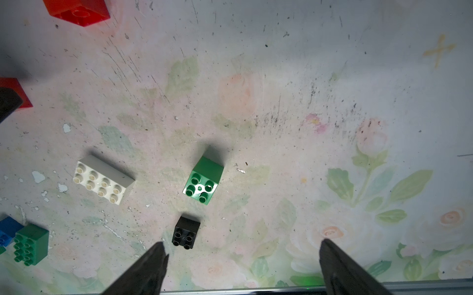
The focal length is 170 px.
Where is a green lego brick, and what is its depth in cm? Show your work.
Pixel: (206, 174)
Edge pixels: (190, 173), (216, 186)
Size in the image = sqrt((216 - 190)^2 + (186 - 173)^2) = 29 px
True size ≈ 3.1 cm
Distance = focal length * true size / size in the image = 170 * 3.1 / 29 = 18.2 cm
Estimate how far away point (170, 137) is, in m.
0.208
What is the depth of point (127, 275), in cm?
6.9
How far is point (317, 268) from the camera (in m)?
0.266
